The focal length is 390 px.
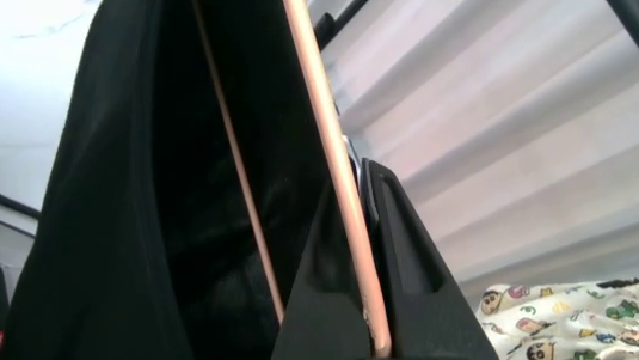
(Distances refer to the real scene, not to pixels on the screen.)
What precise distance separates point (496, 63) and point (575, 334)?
890mm

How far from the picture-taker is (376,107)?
1564 millimetres

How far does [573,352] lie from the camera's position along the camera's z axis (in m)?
0.46

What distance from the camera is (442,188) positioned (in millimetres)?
1368

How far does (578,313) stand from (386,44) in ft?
3.92

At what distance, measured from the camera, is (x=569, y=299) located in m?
0.56

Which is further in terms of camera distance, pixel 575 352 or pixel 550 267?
pixel 550 267

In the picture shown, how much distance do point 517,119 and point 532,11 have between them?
30.0 cm

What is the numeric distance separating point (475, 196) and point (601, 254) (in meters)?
0.38

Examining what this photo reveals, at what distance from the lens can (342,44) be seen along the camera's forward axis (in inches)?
65.11

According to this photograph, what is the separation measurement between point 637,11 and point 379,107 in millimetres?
1123

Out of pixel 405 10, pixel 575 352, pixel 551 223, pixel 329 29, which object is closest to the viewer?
pixel 575 352

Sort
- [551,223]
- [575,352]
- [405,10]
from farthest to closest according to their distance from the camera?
[405,10] > [551,223] > [575,352]

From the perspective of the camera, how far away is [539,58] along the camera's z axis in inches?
41.98

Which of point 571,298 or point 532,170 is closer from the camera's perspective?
point 571,298

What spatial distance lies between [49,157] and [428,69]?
1197 millimetres

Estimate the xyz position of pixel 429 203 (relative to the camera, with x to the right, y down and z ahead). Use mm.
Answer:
(406, 87, 1420)

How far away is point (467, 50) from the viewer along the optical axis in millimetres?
1234

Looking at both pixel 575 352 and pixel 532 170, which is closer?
pixel 575 352

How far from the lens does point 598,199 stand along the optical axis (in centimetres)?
98.2

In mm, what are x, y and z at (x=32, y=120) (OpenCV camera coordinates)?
(-780, -163, 1055)

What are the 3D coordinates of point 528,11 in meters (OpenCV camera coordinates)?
(0.592, -0.477, 1.077)

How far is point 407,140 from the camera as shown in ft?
4.80
